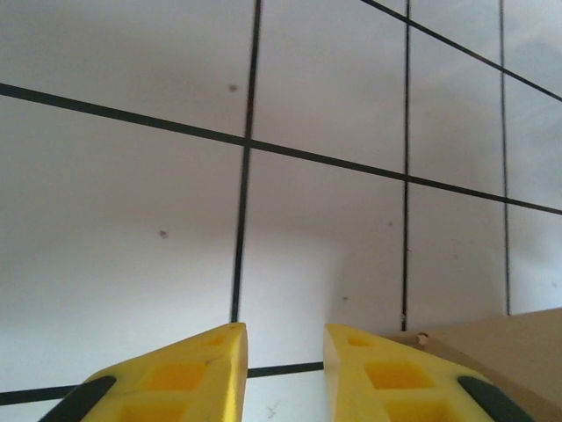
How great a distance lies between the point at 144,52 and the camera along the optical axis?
5.47 inches

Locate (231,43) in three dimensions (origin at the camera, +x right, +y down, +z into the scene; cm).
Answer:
(-2.2, -7.7, 15.7)

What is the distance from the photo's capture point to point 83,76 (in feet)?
0.421

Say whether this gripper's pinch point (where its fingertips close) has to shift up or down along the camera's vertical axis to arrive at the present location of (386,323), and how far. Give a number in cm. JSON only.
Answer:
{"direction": "down", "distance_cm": 2.5}

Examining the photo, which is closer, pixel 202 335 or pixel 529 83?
pixel 202 335

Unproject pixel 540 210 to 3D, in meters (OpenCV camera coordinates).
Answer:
(0.204, -0.002, 0.268)

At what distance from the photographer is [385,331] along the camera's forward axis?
185mm

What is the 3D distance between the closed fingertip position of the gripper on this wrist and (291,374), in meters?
0.075

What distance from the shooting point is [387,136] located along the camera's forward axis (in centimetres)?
19.8

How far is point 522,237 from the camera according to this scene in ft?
0.830

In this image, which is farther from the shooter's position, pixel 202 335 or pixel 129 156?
pixel 129 156

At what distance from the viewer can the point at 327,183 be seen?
175 millimetres

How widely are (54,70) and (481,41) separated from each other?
27.0cm

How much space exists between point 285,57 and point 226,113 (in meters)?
0.045

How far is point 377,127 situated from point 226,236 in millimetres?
108

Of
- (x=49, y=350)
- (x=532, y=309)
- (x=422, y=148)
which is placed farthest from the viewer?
(x=532, y=309)

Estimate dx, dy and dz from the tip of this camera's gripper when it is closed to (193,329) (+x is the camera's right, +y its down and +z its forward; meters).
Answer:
(-0.036, 0.012, 0.045)

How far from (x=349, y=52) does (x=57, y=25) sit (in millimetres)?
137

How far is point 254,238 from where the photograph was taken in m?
0.155

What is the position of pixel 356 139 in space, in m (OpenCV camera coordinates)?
(0.041, -0.040, 0.187)

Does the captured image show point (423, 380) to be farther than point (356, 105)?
No

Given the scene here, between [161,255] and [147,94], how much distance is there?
0.064 meters

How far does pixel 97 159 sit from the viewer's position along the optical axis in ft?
0.419

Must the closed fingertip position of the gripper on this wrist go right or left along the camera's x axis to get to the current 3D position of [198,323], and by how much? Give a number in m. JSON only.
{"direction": "left", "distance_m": 0.034}

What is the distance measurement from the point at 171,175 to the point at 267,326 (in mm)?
77

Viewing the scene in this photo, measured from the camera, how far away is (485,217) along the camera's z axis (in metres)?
0.234

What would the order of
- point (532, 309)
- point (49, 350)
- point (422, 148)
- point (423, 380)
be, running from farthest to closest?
point (532, 309) > point (422, 148) > point (49, 350) > point (423, 380)
